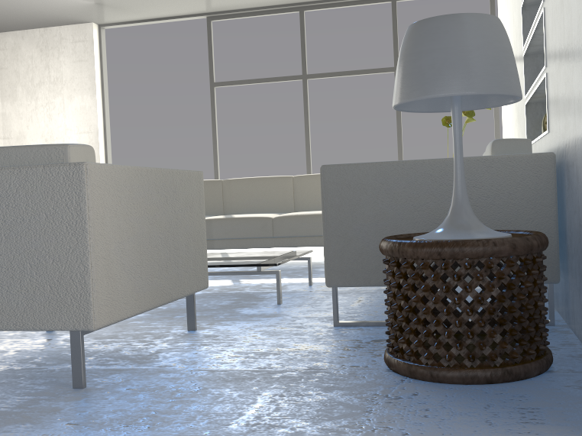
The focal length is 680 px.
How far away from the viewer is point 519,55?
3.72 metres

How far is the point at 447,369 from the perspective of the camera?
165 cm

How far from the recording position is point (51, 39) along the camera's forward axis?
24.9ft

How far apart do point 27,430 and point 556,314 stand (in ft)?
6.09

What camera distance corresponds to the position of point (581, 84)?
72.2 inches

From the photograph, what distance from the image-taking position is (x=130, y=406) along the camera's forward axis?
63.8 inches

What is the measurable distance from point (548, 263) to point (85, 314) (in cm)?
147

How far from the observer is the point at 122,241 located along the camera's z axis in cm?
192

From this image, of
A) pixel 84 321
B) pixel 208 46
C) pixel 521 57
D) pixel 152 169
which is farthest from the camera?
pixel 208 46

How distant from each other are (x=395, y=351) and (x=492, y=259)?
36 centimetres

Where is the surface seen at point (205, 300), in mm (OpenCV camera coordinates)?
(-414, 402, 3319)

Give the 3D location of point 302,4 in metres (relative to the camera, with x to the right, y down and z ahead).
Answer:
(0.12, -2.20, 6.99)

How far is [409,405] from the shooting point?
1.51m

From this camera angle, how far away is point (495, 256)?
1.63 metres

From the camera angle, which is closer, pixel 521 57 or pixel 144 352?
pixel 144 352

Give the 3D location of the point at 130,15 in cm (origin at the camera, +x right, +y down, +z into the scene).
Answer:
(-170, -215, 725)

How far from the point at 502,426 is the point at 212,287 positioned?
2.62 meters

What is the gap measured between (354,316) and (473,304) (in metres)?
1.06

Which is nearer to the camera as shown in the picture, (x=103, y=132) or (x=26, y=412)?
(x=26, y=412)

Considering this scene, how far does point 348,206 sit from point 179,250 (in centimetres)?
61

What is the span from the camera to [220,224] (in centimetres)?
464

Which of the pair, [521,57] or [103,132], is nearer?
[521,57]

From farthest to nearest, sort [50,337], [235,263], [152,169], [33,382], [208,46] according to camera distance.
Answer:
1. [208,46]
2. [235,263]
3. [50,337]
4. [152,169]
5. [33,382]
